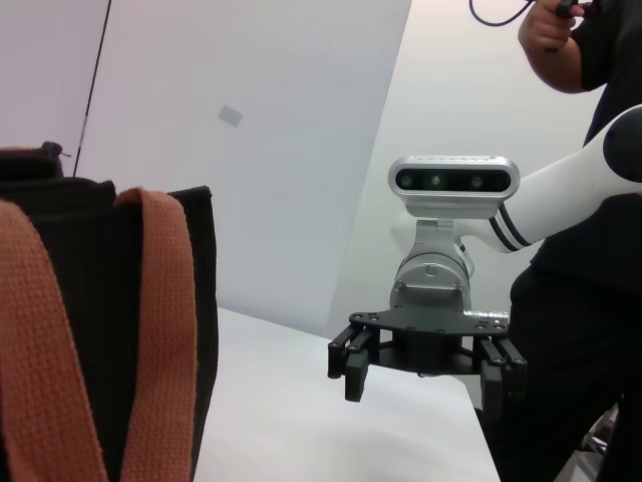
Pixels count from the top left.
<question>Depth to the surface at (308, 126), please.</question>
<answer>Somewhere near 84.7 centimeters.</answer>
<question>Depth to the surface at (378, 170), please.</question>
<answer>Somewhere near 167.1 centimeters.</answer>
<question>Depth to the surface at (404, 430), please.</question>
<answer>Somewhere near 60.7 centimeters.</answer>
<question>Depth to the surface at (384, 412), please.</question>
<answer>Somewhere near 64.0 centimeters.</answer>
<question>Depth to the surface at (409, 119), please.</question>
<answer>Somewhere near 164.8 centimeters.</answer>
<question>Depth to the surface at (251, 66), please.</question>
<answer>Somewhere near 84.1 centimeters.</answer>
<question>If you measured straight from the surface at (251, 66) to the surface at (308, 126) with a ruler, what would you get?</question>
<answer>11.2 centimeters or so.</answer>
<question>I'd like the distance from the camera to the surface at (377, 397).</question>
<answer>The surface at (377, 397) sits about 68.0 centimeters away.</answer>
